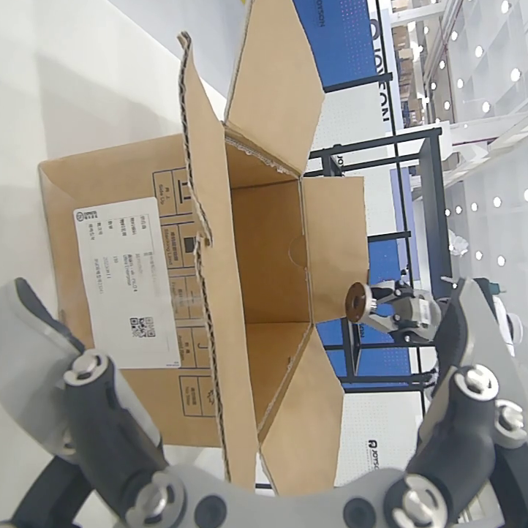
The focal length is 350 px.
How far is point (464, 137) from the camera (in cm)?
469.1
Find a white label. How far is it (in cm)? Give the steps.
Location: (122, 259)
Edge pixels: (114, 203), (139, 368)
Apparent span = sqrt((139 - 114)^2 + (368 - 203)^2) = 167 px
Real span ≈ 12.9 cm
Depth = focal length * real span / apparent span = 350 * 12.9 / 167 = 27.0 cm
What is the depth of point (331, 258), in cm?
49.0
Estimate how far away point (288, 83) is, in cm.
29.5
